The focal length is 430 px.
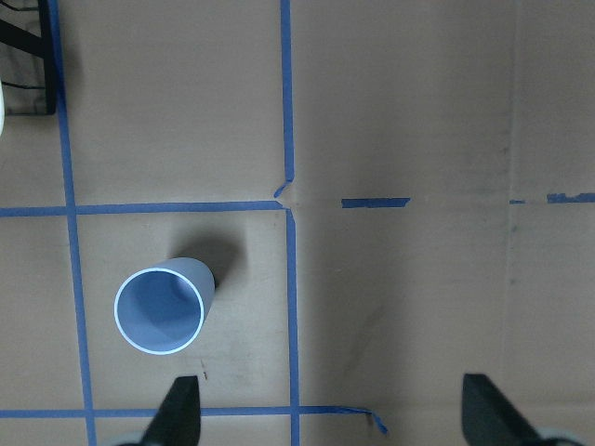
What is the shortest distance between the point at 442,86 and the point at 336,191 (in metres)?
0.156

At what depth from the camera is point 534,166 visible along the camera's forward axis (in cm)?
46.1

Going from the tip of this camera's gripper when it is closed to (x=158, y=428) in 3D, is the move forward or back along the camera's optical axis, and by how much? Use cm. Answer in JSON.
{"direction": "back", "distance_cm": 4.9}

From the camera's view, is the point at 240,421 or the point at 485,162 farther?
the point at 240,421

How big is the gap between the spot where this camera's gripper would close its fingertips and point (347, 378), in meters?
0.358

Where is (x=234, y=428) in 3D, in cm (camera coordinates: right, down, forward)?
(-7.8, 24.2, 50.4)

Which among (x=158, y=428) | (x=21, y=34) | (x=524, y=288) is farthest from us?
(x=524, y=288)

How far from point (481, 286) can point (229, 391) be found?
1.020 feet

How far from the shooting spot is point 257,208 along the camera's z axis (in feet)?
1.541

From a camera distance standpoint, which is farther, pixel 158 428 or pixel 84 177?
pixel 84 177

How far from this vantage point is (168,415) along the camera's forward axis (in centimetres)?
11.8

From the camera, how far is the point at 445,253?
474mm

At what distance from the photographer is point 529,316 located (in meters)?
0.483

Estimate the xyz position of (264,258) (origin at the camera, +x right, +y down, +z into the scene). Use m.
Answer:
(-0.041, 0.040, 0.477)

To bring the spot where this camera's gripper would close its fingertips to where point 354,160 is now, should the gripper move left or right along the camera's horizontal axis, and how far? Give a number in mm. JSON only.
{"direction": "right", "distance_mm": 45}

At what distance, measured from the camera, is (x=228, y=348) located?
492 millimetres

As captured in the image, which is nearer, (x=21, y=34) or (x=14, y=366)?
(x=21, y=34)

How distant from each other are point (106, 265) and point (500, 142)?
0.451 metres

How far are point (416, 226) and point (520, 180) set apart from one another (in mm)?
120

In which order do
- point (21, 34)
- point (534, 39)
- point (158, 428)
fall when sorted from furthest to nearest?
1. point (534, 39)
2. point (21, 34)
3. point (158, 428)

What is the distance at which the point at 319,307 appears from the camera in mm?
484

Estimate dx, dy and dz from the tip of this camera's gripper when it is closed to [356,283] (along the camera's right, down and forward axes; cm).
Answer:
(5.0, 1.0, 31.9)

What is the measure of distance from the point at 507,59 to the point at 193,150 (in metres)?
0.343

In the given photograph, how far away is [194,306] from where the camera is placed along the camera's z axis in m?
0.482

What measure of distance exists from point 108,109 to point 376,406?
1.465 ft

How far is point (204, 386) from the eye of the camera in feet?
1.636

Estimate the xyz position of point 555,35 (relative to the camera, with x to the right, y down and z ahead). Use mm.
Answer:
(263, -194, 443)
